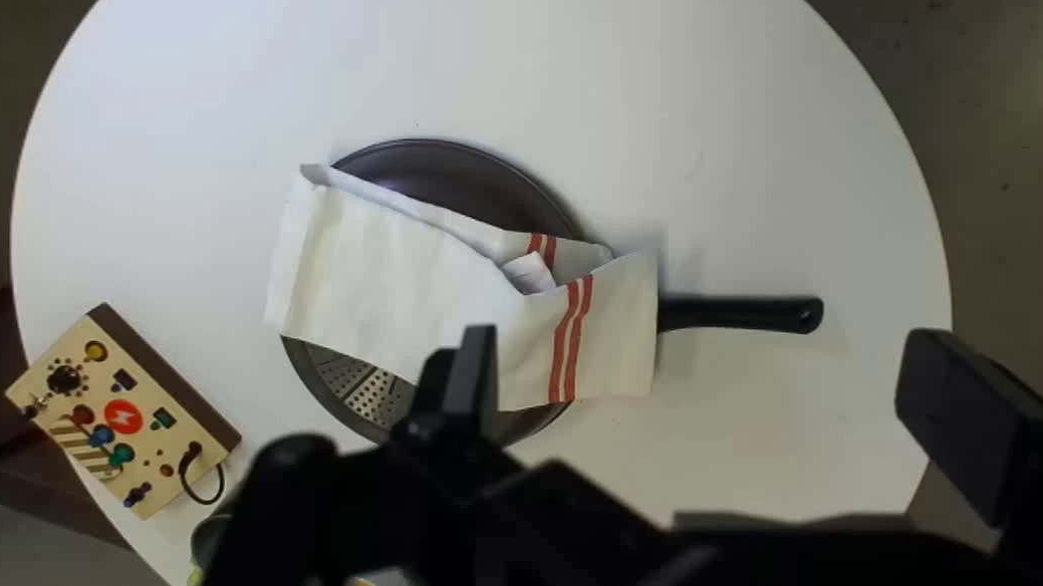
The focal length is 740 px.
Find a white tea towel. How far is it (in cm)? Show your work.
Location: (393, 270)
Edge pixels: (276, 249), (654, 354)
Size in pixels = √((654 - 276)² + (354 - 249)²) = 392 px
Real size ≈ 33.2 cm
Depth = focal length · real size / size in pixels = 740 · 33.2 / 392 = 62.7 cm
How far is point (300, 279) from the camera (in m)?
0.618
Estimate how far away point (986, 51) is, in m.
1.352
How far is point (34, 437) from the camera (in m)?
1.850
